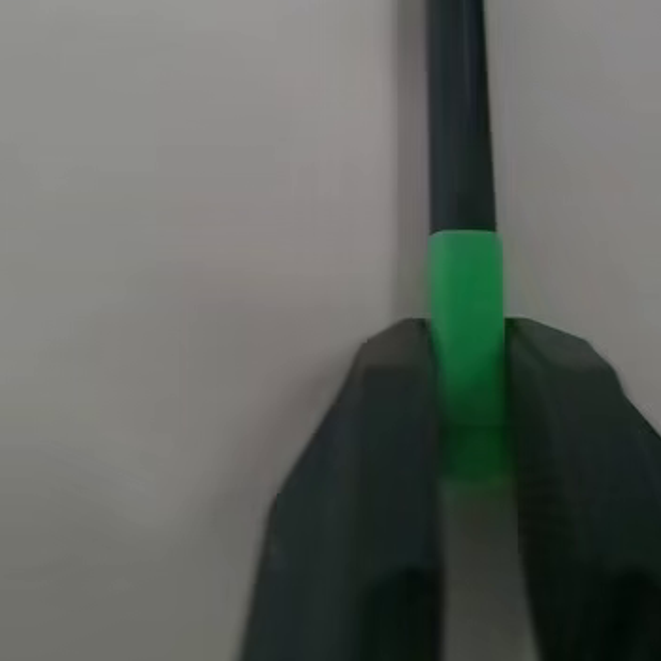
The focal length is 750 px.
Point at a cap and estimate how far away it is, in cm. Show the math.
Position in the image: (464, 324)
Edge pixels: (463, 230), (470, 480)
Apparent size = √((470 − 463)² + (480 − 230)²) = 250 px
Physical size ≈ 3.0 cm
Depth = focal length × physical size ÷ apparent size = 750 × 3.0 ÷ 250 = 9.0 cm
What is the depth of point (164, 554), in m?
0.089
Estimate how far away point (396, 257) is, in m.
0.102
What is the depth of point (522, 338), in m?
0.085
